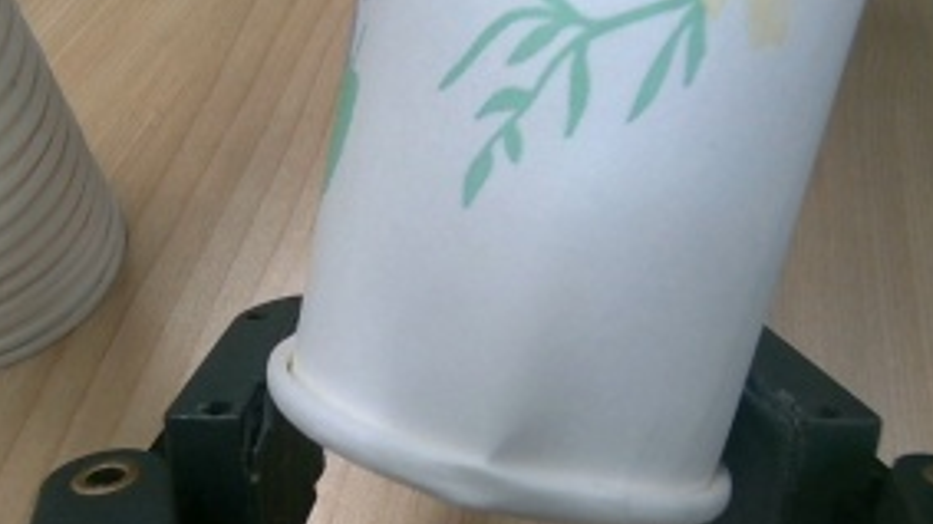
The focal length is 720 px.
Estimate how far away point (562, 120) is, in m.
0.06
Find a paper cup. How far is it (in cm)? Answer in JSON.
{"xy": [581, 107], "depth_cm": 6.0}
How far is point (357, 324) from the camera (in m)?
0.07
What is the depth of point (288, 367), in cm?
7.9
